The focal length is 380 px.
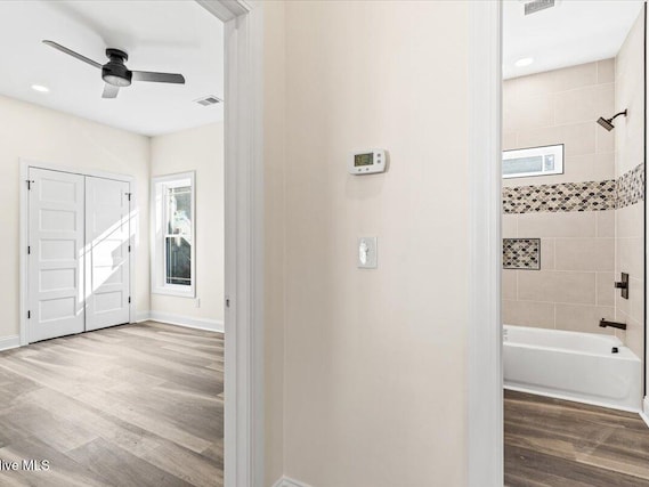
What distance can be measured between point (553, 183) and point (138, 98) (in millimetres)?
4345

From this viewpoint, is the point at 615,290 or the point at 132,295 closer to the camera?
the point at 615,290

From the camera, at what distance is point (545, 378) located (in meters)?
2.93

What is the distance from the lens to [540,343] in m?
3.54

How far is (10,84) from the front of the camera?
3.67 m

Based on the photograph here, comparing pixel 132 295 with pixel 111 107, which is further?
pixel 132 295

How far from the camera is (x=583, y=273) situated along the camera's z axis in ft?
11.4

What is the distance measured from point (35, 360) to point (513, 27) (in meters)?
5.19

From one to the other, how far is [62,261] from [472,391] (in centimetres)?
492

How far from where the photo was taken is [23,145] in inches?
163

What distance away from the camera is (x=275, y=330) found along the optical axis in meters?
1.65

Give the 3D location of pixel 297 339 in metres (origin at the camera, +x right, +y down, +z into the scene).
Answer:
(-0.12, 0.43, 1.68)

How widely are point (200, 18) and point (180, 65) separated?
0.84 metres

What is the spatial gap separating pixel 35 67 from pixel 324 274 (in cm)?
357

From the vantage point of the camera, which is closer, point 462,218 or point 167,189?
point 462,218

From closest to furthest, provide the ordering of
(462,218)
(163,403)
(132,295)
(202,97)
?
(462,218) → (163,403) → (202,97) → (132,295)

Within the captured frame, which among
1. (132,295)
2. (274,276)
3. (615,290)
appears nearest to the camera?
(274,276)

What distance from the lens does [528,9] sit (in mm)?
2715

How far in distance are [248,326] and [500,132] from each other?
116 cm

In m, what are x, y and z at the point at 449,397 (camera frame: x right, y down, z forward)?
(0.45, 0.55, 1.37)

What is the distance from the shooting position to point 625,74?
308 cm

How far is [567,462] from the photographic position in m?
2.04

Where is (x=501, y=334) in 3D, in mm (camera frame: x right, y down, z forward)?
(588, 305, 1283)
